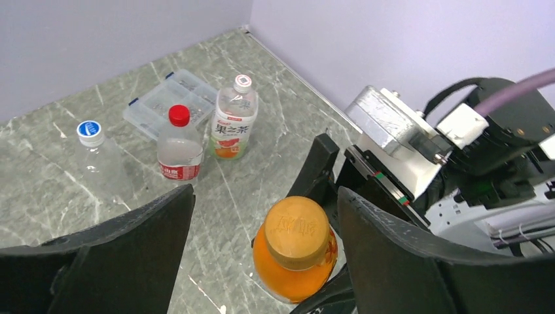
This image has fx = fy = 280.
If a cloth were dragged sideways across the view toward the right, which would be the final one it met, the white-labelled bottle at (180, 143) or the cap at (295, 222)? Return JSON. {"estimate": "the cap"}
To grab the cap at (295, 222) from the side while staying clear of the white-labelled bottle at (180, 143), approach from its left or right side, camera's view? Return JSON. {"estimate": "right"}
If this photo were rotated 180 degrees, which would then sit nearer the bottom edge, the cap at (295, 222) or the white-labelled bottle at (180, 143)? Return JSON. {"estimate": "the white-labelled bottle"}
